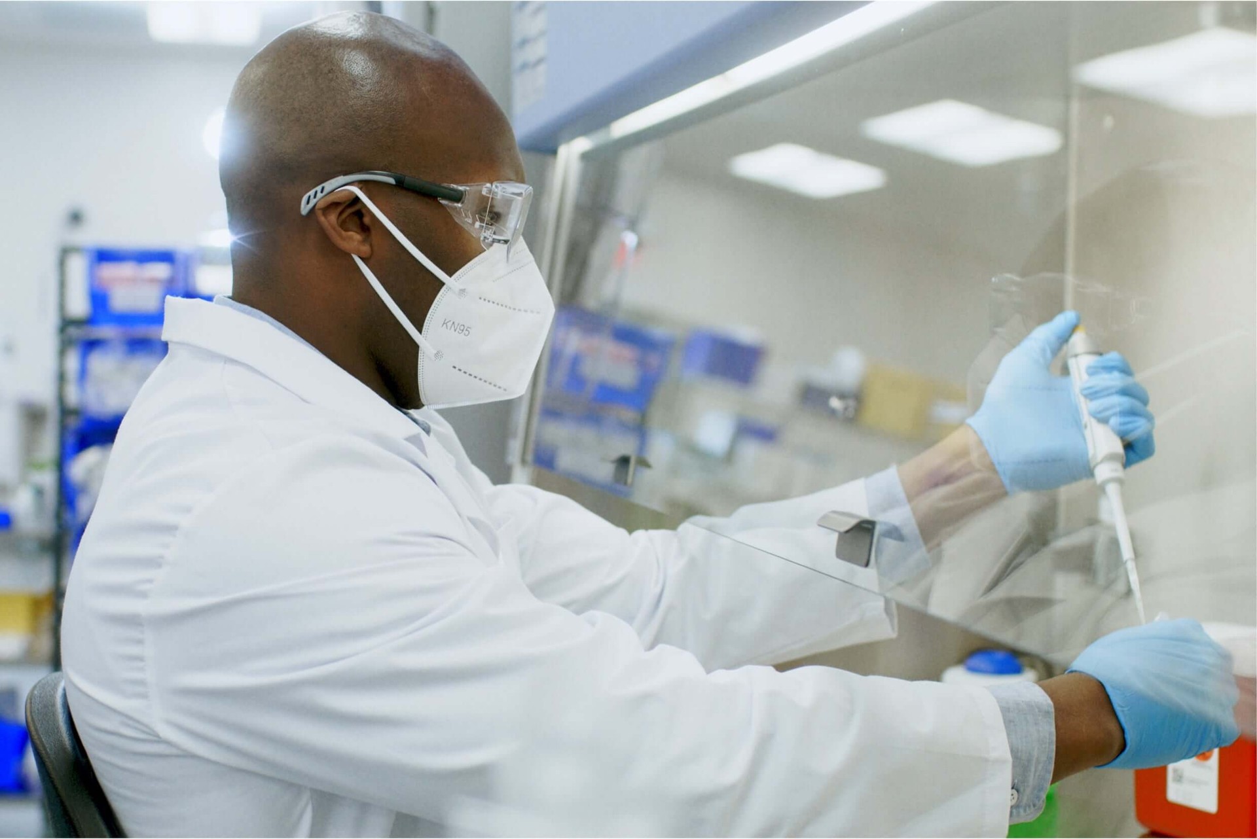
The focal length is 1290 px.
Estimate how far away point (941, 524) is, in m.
0.95
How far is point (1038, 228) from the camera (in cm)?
88.9
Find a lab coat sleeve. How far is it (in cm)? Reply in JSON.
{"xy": [704, 575], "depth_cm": 121.8}
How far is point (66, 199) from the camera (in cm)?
362.1
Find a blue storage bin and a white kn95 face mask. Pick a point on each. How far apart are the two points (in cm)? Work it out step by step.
Blue storage bin: at (133, 284), depth ~ 312.3 cm
White kn95 face mask: at (474, 324), depth ~ 105.9 cm
Offset in the image plane ~ 110.1 cm
Depth offset = 312.3 - 105.9 = 206.4 cm
Straight-line distance = sqrt(offset in the image plane**2 + depth offset**2) = sqrt(110.1**2 + 206.4**2) = 233.9 cm
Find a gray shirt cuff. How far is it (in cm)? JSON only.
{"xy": [1027, 745], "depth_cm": 85.1}
